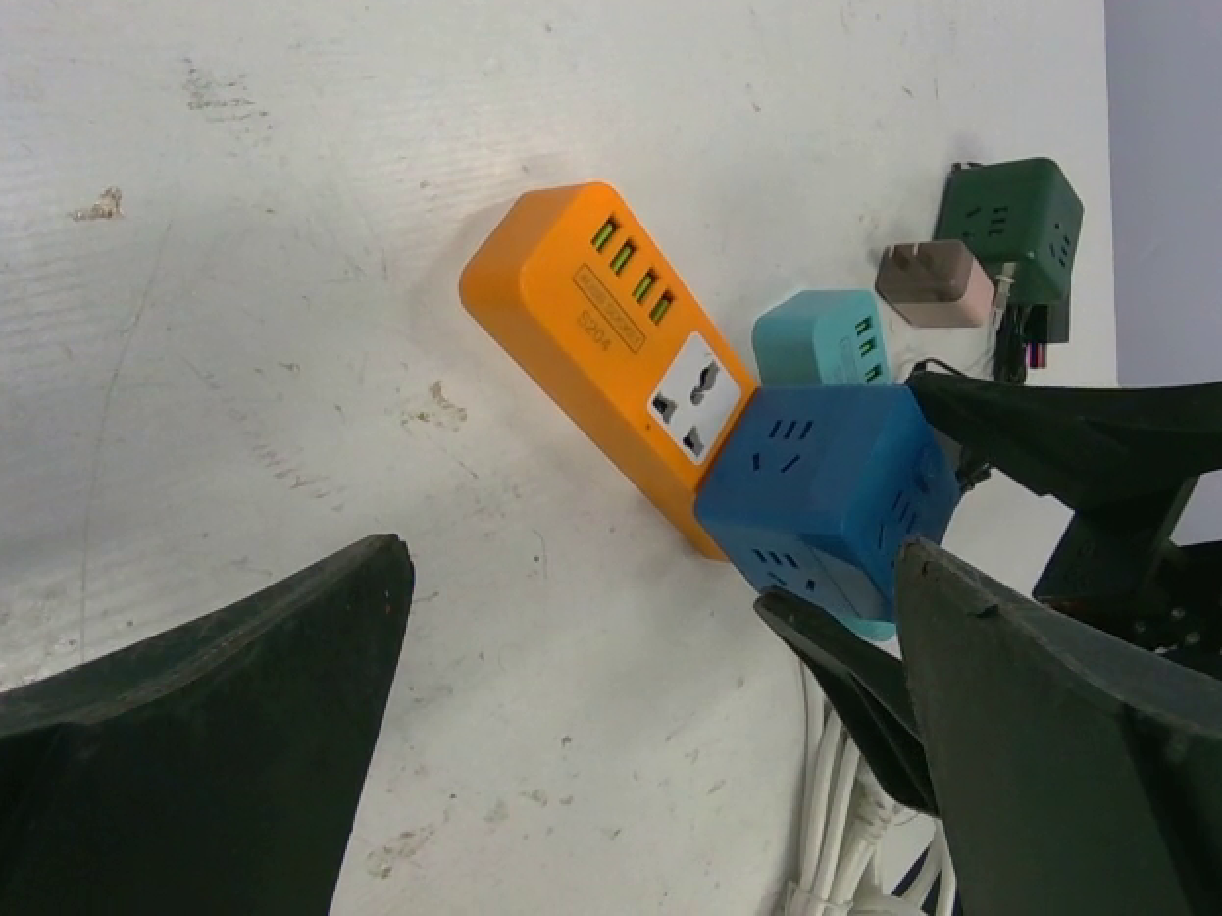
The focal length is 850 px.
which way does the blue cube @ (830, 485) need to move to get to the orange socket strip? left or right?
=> left
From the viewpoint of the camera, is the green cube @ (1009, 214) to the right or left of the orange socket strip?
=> right
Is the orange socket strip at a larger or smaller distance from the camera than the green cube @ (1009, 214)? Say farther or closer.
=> closer
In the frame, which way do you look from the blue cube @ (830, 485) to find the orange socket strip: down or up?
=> up
